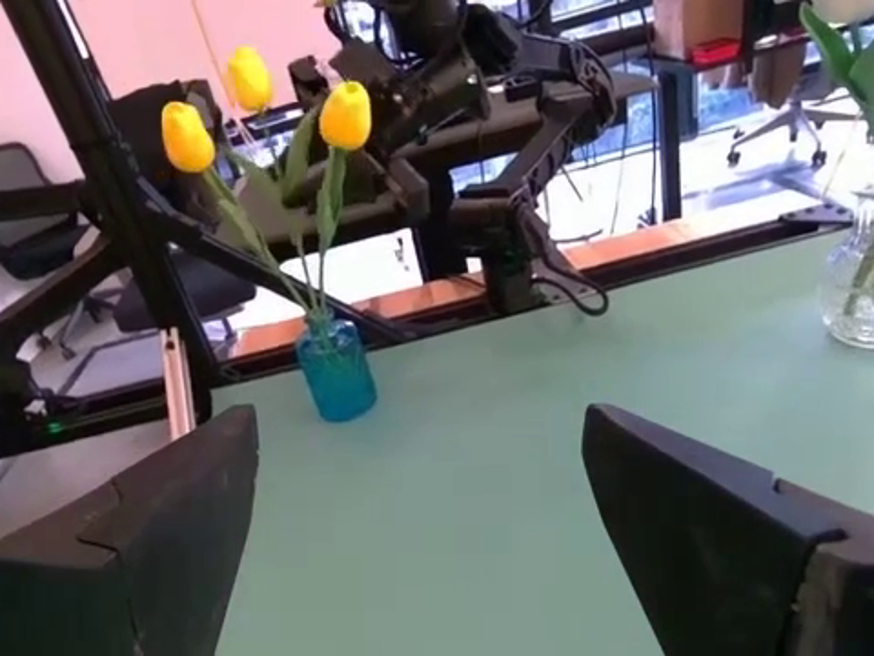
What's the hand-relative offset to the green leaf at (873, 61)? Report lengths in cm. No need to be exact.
Right by 28 cm; up by 8 cm; forward by 28 cm
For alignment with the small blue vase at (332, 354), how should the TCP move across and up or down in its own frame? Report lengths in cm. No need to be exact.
Left by 5 cm; down by 16 cm
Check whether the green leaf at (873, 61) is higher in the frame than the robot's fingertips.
Yes
